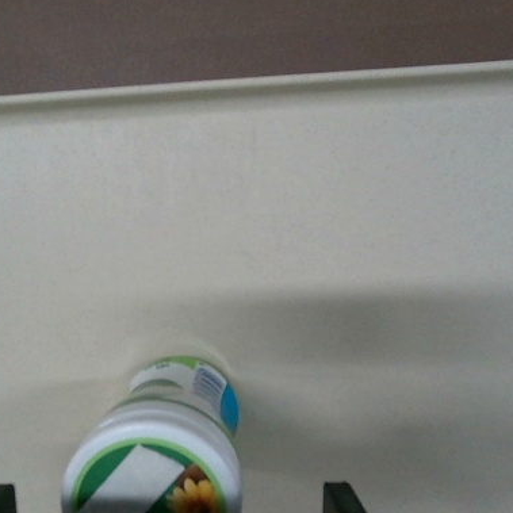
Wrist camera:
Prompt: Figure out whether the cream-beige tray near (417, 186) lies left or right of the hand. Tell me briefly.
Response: It's right for the cream-beige tray near (417, 186).

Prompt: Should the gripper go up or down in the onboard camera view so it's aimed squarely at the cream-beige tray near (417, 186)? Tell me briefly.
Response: Up in the wrist-cam view.

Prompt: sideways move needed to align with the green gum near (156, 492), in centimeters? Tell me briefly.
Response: 0.4 cm left to line up with the green gum near (156, 492).

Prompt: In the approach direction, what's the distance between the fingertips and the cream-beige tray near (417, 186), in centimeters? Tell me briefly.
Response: Looks like 7.2 cm.

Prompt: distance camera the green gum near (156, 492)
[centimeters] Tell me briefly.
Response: Close to 15.1 cm.

